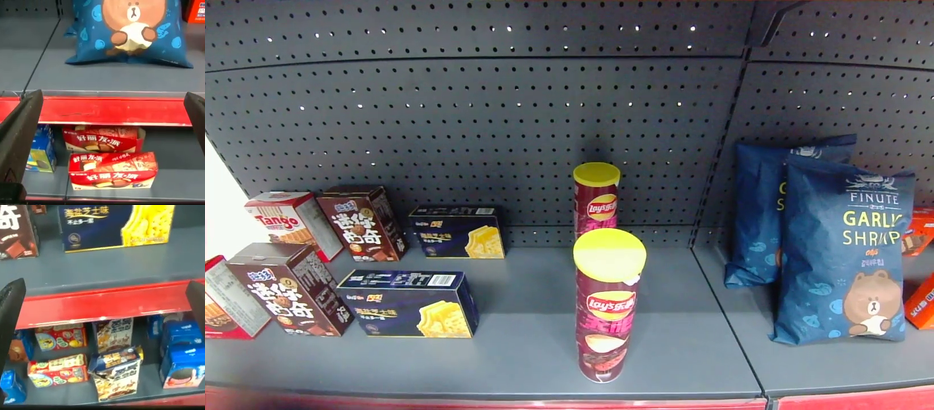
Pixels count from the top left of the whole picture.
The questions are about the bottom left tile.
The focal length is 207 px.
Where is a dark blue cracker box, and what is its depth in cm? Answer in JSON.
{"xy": [115, 216], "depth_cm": 27.3}
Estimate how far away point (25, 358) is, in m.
0.569
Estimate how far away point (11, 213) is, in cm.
24.1
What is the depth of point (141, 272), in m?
0.264
